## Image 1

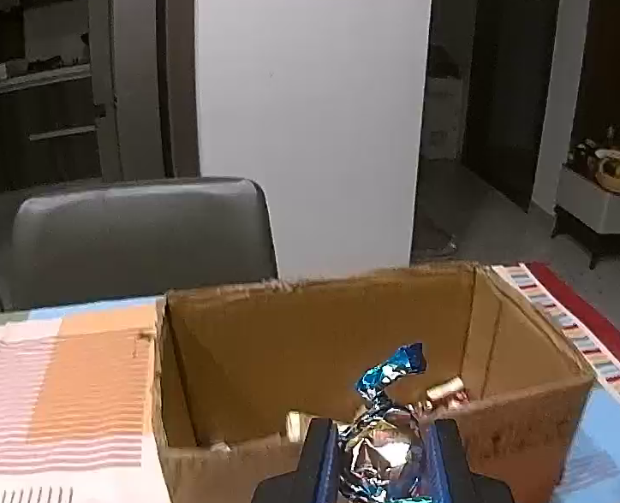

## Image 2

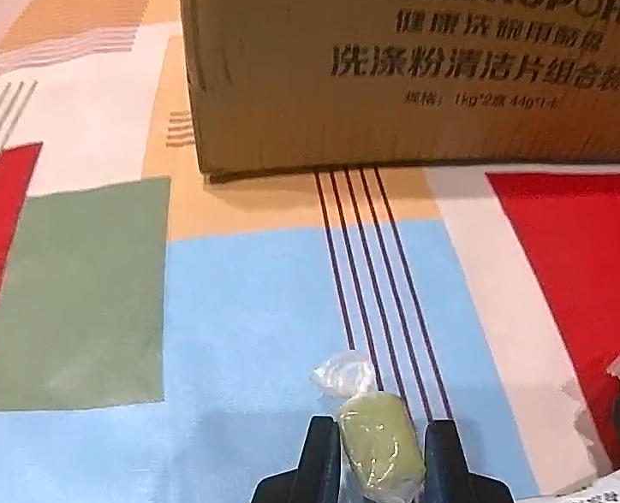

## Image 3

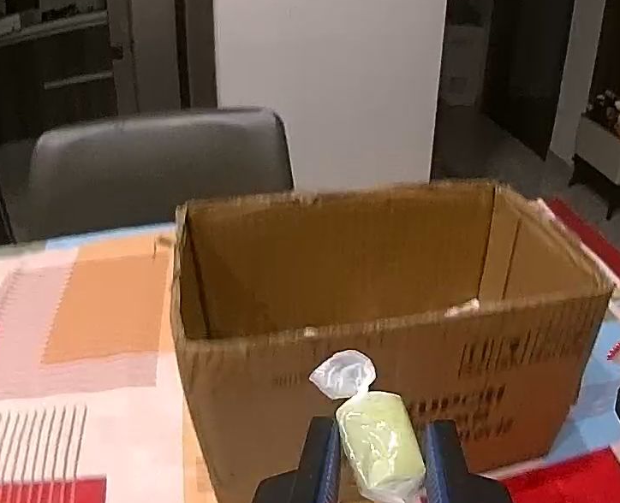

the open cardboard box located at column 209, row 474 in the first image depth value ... 22 centimetres.
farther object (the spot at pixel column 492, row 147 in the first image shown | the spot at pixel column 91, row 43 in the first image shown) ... The spot at pixel column 492, row 147 in the first image shown.
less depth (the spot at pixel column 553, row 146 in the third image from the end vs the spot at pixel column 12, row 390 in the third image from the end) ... The spot at pixel column 12, row 390 in the third image from the end.
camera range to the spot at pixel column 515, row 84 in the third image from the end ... 282 centimetres.
